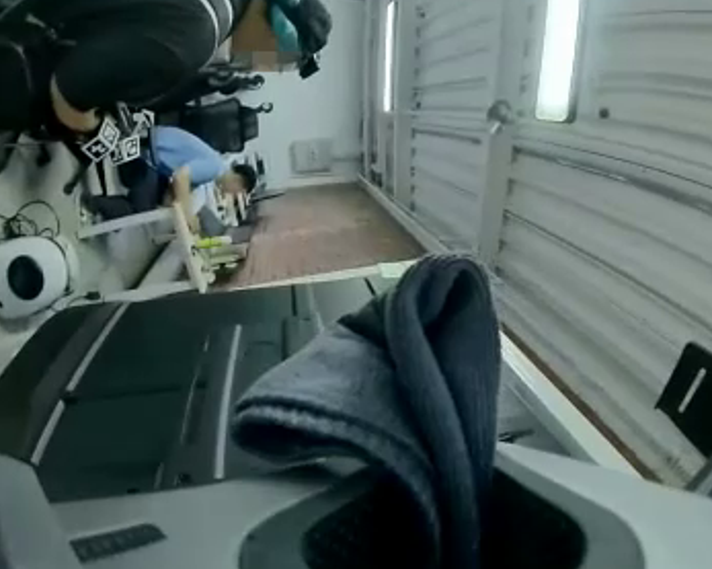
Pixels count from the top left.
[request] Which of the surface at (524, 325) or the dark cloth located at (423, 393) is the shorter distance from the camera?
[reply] The dark cloth located at (423, 393).
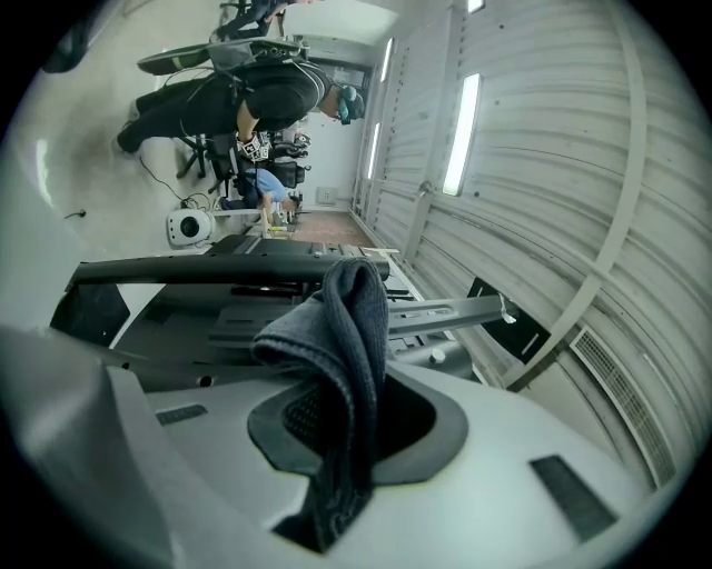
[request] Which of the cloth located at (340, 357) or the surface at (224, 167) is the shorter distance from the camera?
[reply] The cloth located at (340, 357).
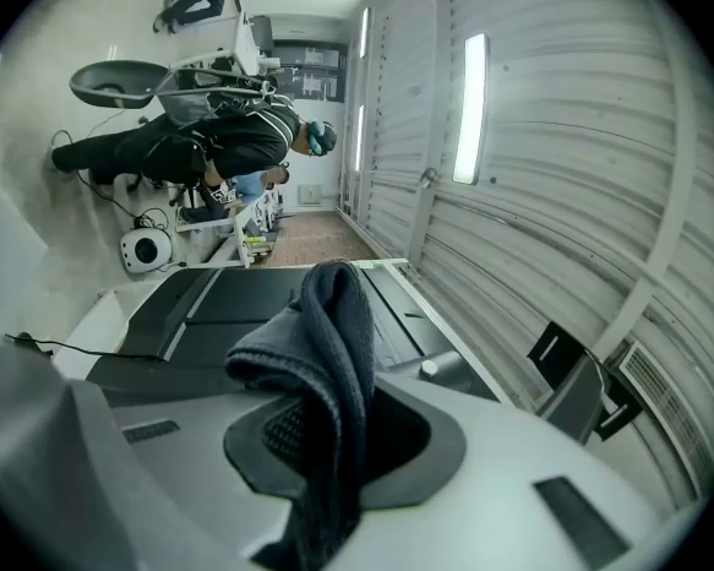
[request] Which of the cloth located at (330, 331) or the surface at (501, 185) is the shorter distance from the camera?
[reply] The cloth located at (330, 331).
